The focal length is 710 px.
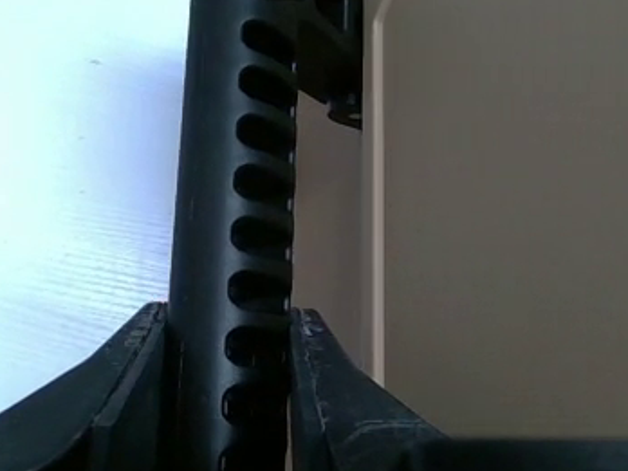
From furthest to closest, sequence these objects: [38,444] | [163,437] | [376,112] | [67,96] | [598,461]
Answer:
[67,96]
[376,112]
[163,437]
[38,444]
[598,461]

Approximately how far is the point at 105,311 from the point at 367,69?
1.077 feet

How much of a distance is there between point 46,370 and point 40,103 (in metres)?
0.181

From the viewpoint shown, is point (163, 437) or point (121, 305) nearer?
point (163, 437)

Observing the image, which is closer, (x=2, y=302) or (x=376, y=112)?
(x=376, y=112)

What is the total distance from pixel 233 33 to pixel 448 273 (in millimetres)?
62

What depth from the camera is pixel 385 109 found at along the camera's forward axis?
15.8 cm

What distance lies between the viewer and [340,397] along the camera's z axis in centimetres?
9.4

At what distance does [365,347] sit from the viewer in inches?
5.92

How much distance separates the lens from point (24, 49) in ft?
1.571

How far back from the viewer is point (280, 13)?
5.73 inches

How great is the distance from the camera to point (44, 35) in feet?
1.588

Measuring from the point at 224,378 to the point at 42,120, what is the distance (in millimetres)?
399

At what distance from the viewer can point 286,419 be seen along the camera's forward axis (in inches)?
5.07

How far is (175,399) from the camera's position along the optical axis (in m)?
0.125

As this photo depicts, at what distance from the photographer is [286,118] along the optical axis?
142mm

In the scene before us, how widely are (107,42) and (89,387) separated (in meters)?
0.441

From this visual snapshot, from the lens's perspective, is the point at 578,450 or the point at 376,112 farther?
the point at 376,112

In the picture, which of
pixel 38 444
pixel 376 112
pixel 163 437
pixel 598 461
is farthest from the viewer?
pixel 376 112

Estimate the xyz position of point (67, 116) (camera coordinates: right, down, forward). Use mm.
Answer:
(-168, -81, 472)

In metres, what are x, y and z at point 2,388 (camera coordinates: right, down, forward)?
(-0.192, 0.095, 0.421)

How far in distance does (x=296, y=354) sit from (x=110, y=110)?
40.3 centimetres

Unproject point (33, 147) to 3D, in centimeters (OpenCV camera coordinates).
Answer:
(-18.9, -5.9, 46.2)
